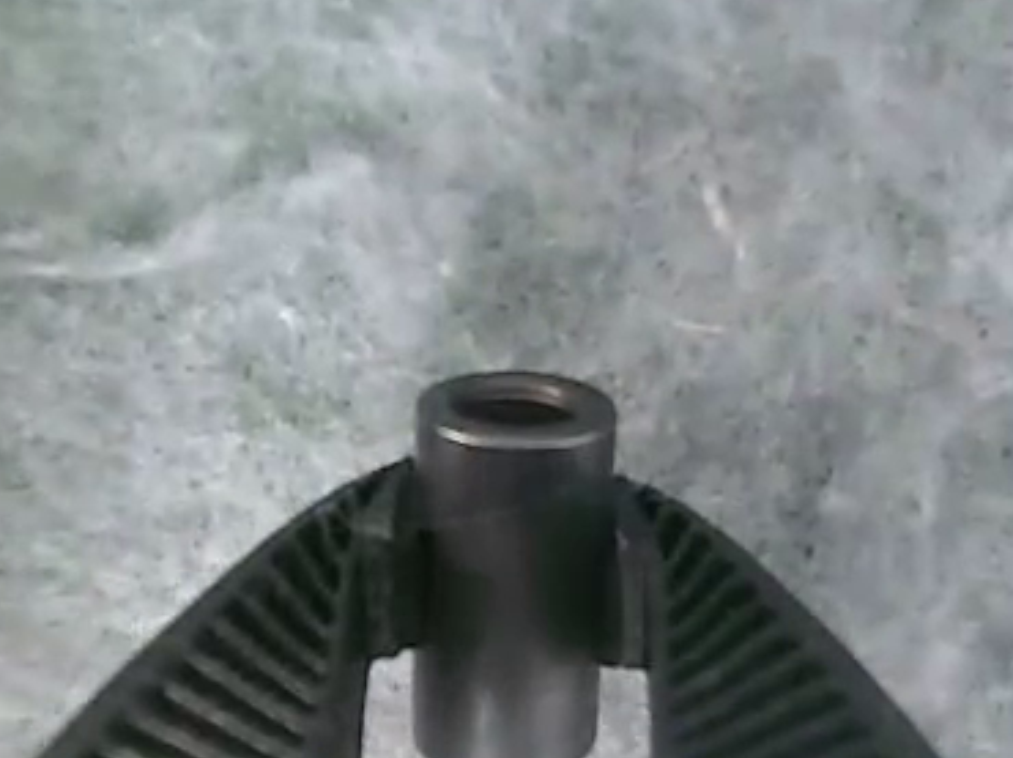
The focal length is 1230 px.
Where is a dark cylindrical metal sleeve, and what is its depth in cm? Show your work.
Location: (518, 488)
Endpoints: (429, 576), (607, 578)
Size in the image = √((607 - 429)² + (578 - 576)²) = 178 px
Actual size ≈ 1.6 cm
Distance from the camera = focal length · actual size / size in the image = 1230 · 1.6 / 178 = 11.1 cm
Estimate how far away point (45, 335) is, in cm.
13.3
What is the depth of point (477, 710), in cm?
11.3
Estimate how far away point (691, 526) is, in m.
0.11
